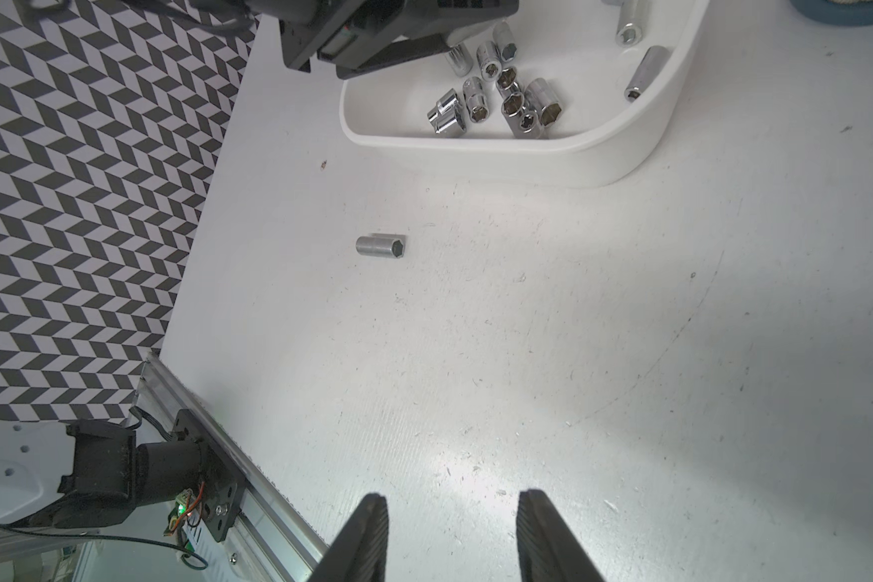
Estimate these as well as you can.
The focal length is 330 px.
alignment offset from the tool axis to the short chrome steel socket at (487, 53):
right by 44 mm, up by 137 mm
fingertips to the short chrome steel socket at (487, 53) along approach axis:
250 mm
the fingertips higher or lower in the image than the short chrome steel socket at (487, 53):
lower
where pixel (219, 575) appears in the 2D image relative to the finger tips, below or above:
below
